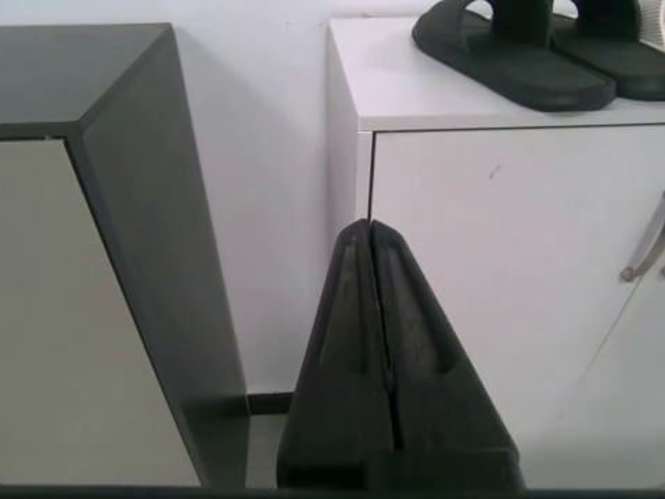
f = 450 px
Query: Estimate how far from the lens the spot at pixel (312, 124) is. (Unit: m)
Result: About 0.529 meters from the camera.
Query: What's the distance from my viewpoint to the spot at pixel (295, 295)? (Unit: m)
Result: Roughly 0.717 meters from the viewpoint.
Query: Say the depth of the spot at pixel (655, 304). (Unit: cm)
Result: 39.4 centimeters.
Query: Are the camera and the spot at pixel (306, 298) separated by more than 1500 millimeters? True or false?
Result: False
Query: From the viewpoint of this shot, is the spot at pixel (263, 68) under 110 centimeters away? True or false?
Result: True
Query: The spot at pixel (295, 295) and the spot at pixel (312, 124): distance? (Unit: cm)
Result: They're about 29.1 centimeters apart.
